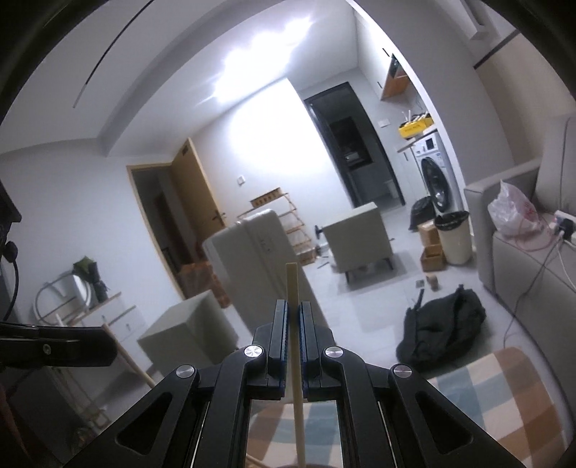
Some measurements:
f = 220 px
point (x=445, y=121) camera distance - 0.96 meters
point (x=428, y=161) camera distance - 1.38 meters
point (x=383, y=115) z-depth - 2.57 meters
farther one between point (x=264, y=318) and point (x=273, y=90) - Point (x=273, y=90)
